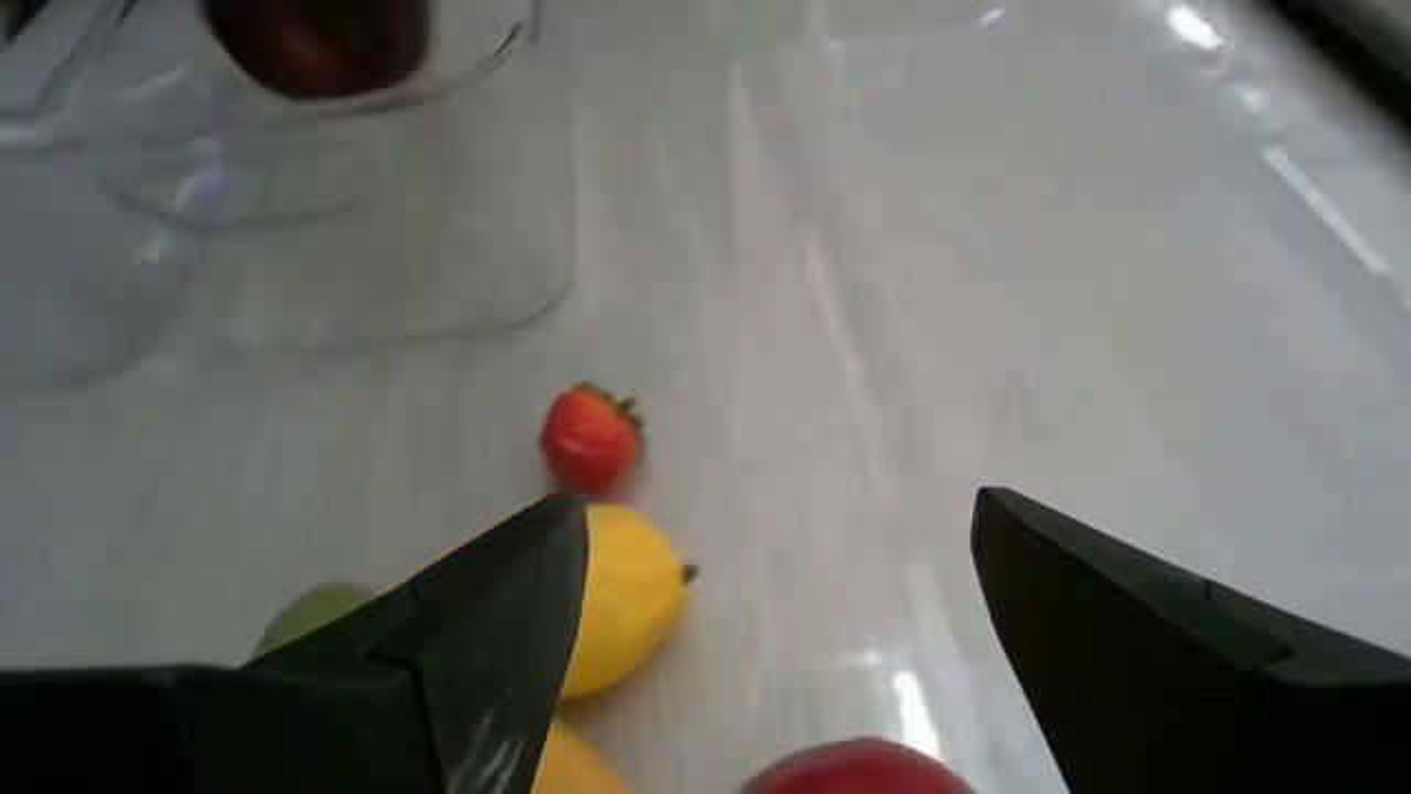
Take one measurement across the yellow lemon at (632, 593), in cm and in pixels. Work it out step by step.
Actual size: about 4.3 cm
Endpoints: (621, 677), (643, 518)
Apparent size = sqrt((643 - 621)^2 + (677 - 518)^2) = 161 px
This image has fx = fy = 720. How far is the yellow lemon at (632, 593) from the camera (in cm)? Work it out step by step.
Distance = focal length * actual size / apparent size = 720 * 4.3 / 161 = 19.2 cm
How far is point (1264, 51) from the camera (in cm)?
39.5
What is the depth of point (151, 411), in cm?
28.2
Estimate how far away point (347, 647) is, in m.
0.06
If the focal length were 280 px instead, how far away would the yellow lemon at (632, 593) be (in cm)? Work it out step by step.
Distance = focal length * actual size / apparent size = 280 * 4.3 / 161 = 7.5 cm
